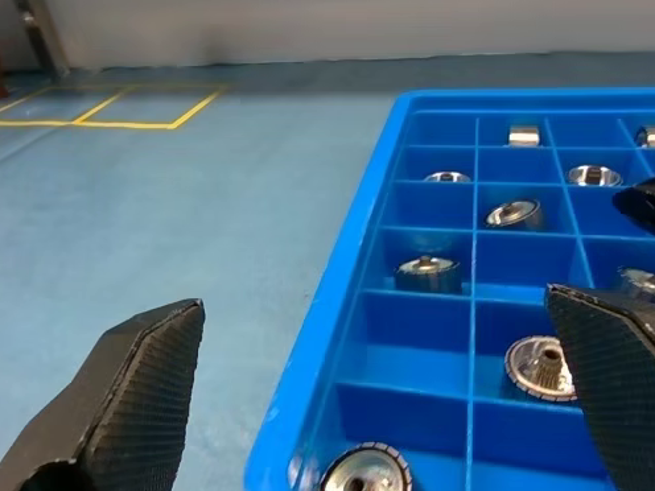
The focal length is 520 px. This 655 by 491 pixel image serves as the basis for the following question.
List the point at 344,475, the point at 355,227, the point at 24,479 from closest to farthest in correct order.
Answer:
the point at 24,479
the point at 344,475
the point at 355,227

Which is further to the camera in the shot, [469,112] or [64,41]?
[64,41]

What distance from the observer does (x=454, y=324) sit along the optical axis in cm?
24.8

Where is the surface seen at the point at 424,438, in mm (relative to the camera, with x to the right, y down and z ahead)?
(39, 77, 208)

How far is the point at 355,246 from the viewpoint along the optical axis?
0.249 meters

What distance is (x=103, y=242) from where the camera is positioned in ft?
1.304

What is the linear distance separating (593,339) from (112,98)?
742 millimetres

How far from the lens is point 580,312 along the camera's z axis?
93mm

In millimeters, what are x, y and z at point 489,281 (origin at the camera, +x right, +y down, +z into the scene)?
(93, 21, 300)

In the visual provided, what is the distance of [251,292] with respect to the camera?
329mm

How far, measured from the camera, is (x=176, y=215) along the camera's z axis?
41.9cm

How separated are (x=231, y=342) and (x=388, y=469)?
13.2cm

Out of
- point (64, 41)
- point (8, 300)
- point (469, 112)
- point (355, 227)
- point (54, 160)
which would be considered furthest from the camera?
point (64, 41)

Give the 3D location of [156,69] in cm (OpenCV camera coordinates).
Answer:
(-26.8, -27.7, 81.0)

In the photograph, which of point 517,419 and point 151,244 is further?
point 151,244

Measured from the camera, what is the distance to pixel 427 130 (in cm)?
42.8

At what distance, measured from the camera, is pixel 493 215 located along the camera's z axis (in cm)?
32.4

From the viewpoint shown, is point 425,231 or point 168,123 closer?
point 425,231

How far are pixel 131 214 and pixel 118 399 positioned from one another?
38.8 centimetres

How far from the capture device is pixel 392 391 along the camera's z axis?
19.8cm

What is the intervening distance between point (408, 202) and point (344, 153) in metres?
0.154

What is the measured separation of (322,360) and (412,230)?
12.3 cm

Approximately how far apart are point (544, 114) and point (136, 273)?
331 millimetres
